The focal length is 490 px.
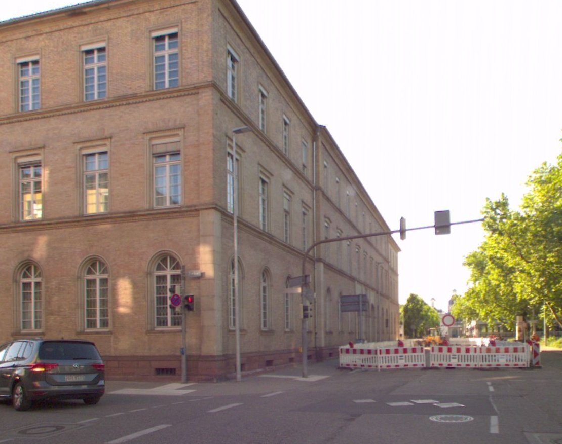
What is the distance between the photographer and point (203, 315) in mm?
16835

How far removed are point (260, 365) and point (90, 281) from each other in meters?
7.24

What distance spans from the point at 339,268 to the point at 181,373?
19.3 meters

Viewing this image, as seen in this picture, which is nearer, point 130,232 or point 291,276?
point 130,232

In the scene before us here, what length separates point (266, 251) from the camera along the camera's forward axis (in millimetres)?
21885

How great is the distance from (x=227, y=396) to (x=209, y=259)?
554 cm

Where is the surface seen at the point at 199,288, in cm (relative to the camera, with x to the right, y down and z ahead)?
(-276, 228, 1721)

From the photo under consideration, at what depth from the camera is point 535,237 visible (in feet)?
126

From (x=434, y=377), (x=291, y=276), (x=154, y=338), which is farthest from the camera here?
(x=291, y=276)

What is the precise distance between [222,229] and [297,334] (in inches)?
357

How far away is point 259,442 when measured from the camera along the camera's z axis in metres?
6.61

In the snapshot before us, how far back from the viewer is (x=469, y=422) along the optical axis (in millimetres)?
7335

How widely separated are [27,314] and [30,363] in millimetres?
10113

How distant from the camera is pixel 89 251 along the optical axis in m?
19.0

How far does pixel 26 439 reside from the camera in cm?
757

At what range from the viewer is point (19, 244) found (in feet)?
66.1

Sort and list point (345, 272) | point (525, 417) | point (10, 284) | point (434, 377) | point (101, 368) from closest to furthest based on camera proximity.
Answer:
point (525, 417)
point (101, 368)
point (434, 377)
point (10, 284)
point (345, 272)

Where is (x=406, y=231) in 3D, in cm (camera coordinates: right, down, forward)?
(484, 36, 1890)

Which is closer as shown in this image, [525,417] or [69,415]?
[525,417]

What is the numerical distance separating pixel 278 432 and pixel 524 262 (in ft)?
127

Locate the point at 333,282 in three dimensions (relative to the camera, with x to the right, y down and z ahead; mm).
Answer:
(3448, 3820, 31569)

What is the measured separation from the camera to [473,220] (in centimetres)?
1784

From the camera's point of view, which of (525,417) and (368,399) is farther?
(368,399)
